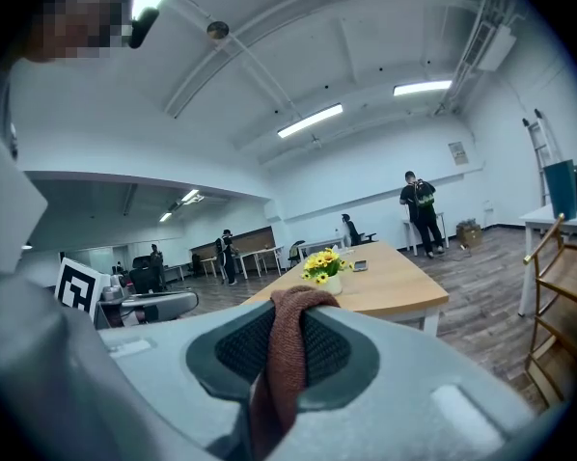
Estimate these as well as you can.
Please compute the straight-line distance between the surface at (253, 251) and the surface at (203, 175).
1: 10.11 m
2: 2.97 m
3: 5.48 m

2

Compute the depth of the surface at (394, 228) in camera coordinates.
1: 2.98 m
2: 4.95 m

1

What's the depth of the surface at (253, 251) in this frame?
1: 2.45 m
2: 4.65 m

2

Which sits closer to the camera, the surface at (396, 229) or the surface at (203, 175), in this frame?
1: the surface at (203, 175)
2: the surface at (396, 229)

1

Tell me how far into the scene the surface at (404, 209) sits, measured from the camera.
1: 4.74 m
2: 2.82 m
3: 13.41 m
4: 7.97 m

2

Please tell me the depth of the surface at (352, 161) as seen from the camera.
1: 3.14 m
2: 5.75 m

1

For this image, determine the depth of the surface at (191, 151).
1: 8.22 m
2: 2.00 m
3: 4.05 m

2

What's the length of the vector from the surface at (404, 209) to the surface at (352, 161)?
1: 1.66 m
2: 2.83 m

1

